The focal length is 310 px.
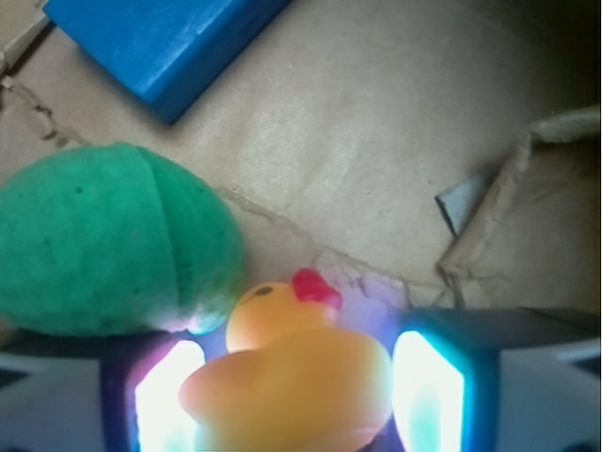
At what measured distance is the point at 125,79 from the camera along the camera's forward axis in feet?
0.170

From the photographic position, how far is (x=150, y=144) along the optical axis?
0.064 meters

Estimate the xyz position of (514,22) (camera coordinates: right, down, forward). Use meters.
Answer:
(0.055, -0.050, 0.067)

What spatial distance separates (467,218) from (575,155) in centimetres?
2.9

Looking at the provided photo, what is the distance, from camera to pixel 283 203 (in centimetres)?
6.4

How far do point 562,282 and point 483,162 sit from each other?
0.032 m

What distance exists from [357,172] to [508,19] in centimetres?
5.5

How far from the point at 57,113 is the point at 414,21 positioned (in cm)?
8.1

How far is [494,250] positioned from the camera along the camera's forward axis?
6.4cm

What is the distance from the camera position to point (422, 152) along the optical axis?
0.066 meters

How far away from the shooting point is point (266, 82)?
0.215ft

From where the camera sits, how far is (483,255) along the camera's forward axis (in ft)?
0.208

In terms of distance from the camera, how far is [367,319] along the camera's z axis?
0.064 m

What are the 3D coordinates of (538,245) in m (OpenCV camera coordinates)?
(0.055, 0.003, 0.064)

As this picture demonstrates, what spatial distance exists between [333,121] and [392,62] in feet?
0.064

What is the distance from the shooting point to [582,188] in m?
0.064

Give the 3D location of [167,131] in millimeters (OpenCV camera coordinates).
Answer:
(-25, -21, 64)

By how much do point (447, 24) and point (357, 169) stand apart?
4.1cm
